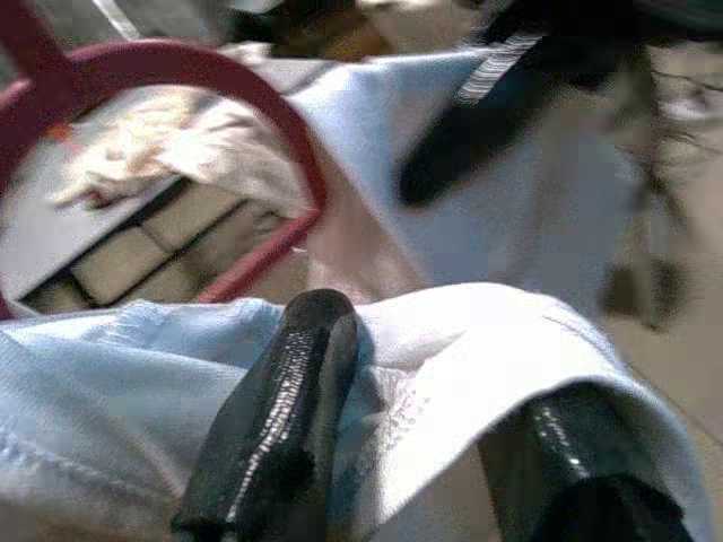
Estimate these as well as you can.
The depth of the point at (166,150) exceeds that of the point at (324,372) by 65.6 centimeters.
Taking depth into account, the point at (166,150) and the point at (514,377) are 77.2 centimeters apart.
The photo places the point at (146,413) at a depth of 7.6 centimeters.
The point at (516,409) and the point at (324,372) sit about 2.8 centimeters from each other.
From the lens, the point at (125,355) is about 7.9 centimeters away.
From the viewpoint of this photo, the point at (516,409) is 6.1 centimeters away.
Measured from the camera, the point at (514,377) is 6.2 centimeters away.
